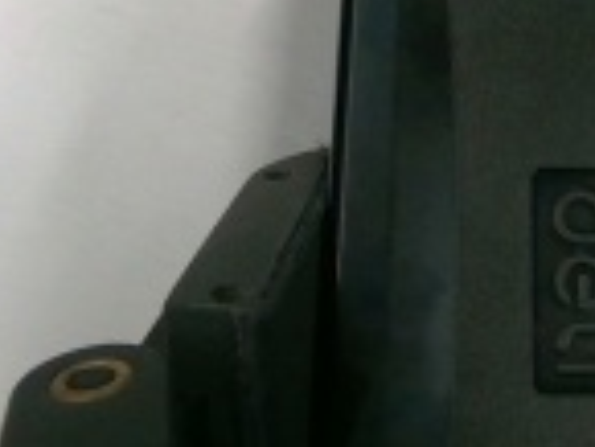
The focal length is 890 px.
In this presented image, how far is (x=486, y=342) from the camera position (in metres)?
0.073

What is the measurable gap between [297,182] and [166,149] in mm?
50

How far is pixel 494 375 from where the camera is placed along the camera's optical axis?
7.3 cm

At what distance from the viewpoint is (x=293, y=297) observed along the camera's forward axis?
0.244ft

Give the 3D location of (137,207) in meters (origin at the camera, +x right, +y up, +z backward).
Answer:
(-0.022, 0.003, -0.133)

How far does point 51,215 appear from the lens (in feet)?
0.446

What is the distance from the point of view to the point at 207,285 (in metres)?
0.071

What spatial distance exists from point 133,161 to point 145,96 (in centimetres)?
1.0

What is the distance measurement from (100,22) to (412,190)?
8.0cm

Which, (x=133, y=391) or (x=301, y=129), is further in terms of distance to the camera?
(x=301, y=129)

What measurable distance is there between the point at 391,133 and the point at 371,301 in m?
0.015

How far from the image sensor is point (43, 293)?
5.24 inches

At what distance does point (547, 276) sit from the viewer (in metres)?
0.074

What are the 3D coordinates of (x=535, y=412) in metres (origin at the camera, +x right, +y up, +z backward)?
(0.019, -0.015, -0.071)

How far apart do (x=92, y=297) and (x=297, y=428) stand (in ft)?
0.205

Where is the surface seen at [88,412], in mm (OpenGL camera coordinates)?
(-13, -12, -64)

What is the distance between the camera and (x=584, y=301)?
0.239 feet

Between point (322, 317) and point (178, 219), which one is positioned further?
point (178, 219)

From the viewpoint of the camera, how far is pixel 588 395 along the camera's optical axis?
2.78 inches

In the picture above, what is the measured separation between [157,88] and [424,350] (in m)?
0.076

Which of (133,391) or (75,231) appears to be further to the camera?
(75,231)
